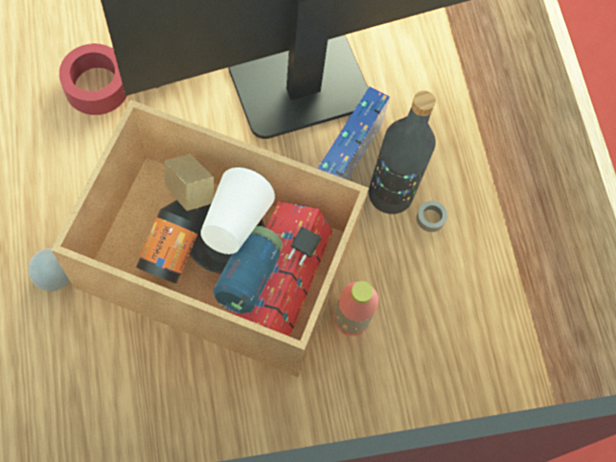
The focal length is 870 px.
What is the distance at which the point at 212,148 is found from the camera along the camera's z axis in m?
1.316

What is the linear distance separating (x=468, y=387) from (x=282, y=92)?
0.585m

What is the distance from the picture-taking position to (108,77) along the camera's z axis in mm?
1501

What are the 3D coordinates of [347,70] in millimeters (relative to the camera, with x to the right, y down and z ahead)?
(68, -280, 1523)

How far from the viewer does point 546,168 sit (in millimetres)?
1433

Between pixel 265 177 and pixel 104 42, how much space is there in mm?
429

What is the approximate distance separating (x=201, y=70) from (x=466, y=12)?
0.615 m

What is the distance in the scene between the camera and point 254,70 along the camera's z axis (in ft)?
4.960

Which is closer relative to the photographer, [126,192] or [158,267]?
[158,267]

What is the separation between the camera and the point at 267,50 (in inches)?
54.19

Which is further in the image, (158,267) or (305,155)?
(305,155)

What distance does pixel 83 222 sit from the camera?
1260 mm

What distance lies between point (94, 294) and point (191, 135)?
293mm

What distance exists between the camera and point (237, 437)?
128.4 cm

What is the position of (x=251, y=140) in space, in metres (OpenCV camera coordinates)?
(-0.096, -0.154, 1.471)

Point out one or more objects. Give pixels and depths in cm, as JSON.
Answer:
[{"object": "bottle", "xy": [170, 242], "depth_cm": 128.8}, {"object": "box", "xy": [189, 181], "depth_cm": 124.9}, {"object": "cup", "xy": [236, 209], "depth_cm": 122.0}]

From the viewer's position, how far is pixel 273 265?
1.261m
